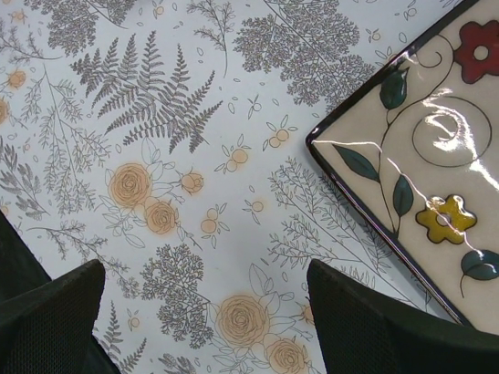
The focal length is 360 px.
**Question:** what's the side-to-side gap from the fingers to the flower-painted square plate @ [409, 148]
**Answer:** 5.4 inches right

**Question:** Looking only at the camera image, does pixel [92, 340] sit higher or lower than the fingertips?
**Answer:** lower

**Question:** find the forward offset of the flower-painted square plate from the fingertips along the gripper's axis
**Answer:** approx. 4.4 inches

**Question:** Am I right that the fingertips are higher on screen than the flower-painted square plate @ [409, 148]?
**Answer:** no

